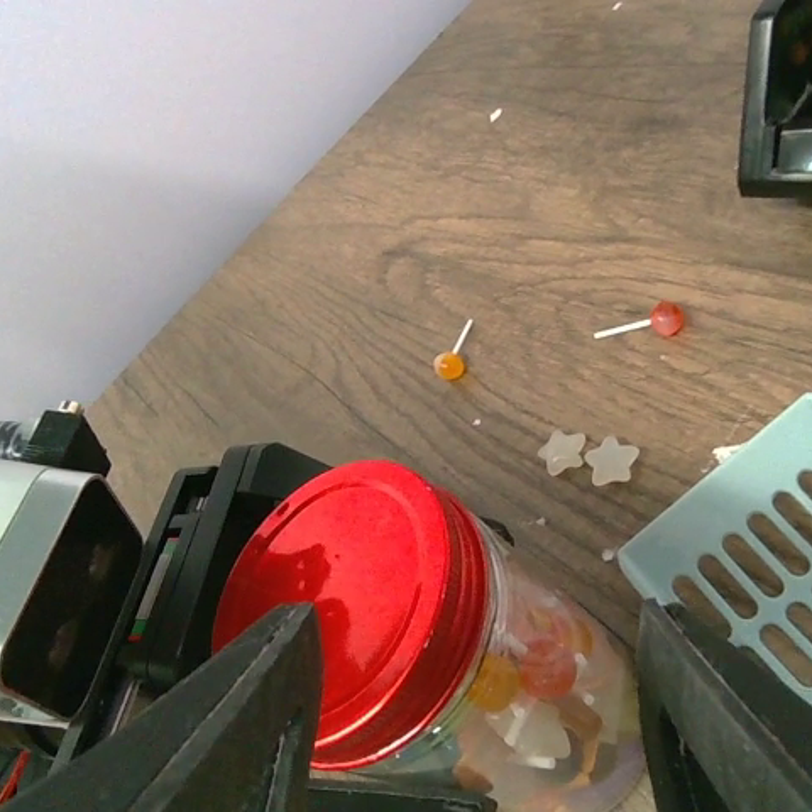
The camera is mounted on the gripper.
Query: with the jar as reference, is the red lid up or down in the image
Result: Up
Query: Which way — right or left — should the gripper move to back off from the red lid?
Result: Right
